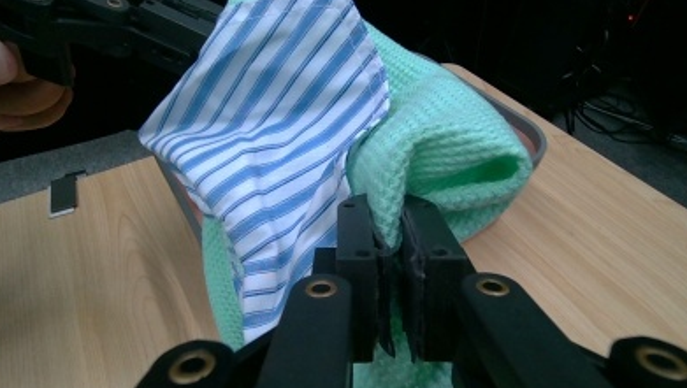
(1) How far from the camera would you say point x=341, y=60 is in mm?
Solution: 121 mm
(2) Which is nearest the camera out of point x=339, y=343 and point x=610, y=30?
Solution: point x=339, y=343
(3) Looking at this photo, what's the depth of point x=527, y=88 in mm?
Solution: 1516 mm
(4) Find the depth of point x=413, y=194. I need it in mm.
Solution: 100 mm
